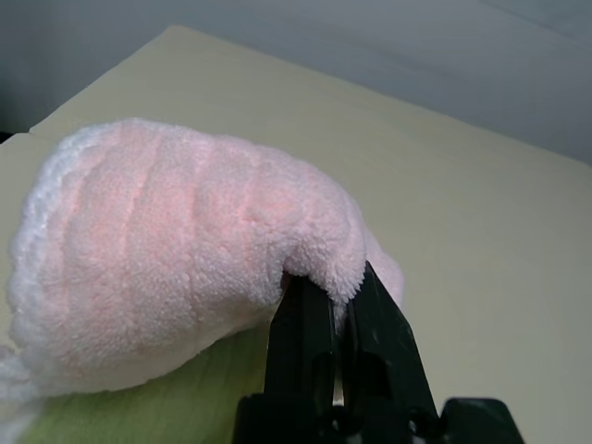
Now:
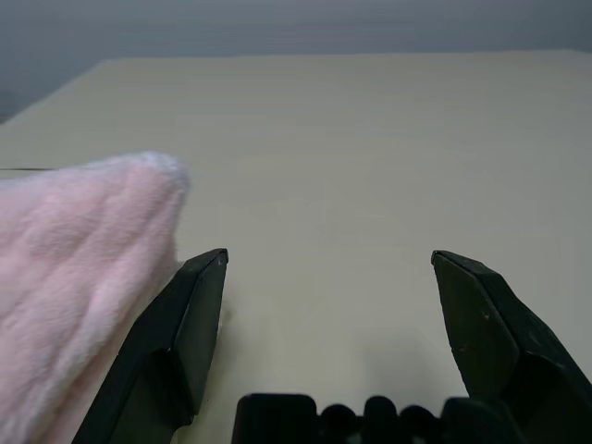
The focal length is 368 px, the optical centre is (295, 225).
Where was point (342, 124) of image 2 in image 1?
[388, 199]
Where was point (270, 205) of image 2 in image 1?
hidden
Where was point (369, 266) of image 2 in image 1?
hidden
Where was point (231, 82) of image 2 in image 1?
[295, 111]
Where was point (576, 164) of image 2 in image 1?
[560, 304]
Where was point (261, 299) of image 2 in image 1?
hidden
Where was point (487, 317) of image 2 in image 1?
on the gripper
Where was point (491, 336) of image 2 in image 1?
on the gripper
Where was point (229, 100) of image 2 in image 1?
[294, 134]
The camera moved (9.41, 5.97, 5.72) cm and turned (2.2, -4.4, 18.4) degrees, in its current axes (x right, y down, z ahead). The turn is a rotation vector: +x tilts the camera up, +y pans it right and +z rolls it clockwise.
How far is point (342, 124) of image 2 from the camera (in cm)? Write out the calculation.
Match in image 1: (388, 199)
Lens distortion: small
Without the rotation = (388, 199) rotated by (-2.2, 4.4, -18.4) degrees = (407, 179)
Disparity in x = 407 - 342 = 65 px
Pixels from centre = 407 - 295 = 112 px
Depth = (focal length · move right - pixels from centre · move ahead) / disparity = (368 · 9.41 - 112 · 5.72) / 65 = (3462.88 - 640.64) / 65 = 2822.24 / 65 = 43.4 cm
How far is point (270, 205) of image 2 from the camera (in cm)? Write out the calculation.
Match in image 1: hidden, so can't triangulate
Depth ≈ 28.2 cm
